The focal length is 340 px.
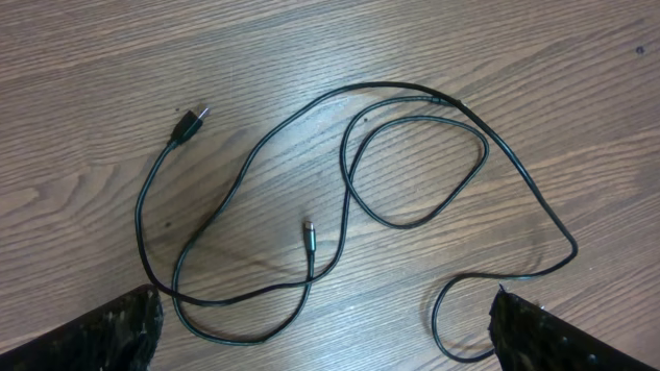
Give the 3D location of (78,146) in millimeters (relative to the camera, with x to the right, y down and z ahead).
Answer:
(-221, -34, 296)

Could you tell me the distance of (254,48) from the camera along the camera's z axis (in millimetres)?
311

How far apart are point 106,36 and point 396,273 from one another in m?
0.35

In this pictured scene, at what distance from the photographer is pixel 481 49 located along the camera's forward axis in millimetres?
344

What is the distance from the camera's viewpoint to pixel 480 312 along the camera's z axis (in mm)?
375

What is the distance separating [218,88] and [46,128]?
15.0cm

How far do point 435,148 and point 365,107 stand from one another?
3.31 inches

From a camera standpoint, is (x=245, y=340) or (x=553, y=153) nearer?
(x=245, y=340)

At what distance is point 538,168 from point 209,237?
35.3cm

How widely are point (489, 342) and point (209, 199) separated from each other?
13.52 inches

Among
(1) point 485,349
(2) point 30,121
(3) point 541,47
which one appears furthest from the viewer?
(1) point 485,349

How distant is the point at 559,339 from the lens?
0.07 m

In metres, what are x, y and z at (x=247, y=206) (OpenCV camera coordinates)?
(-0.078, 0.020, 0.324)

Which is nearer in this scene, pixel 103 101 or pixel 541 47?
pixel 103 101

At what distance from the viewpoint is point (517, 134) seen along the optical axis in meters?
0.36

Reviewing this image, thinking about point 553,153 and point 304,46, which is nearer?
point 304,46

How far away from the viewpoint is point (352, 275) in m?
0.35

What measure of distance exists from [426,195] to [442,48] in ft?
0.49

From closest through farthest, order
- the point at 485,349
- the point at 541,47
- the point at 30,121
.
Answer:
the point at 30,121 → the point at 541,47 → the point at 485,349

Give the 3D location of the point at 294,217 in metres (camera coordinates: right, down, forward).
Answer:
(-0.035, 0.031, 0.332)

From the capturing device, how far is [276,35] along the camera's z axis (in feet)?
1.03

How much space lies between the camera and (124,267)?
0.31m

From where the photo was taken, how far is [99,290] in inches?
12.23
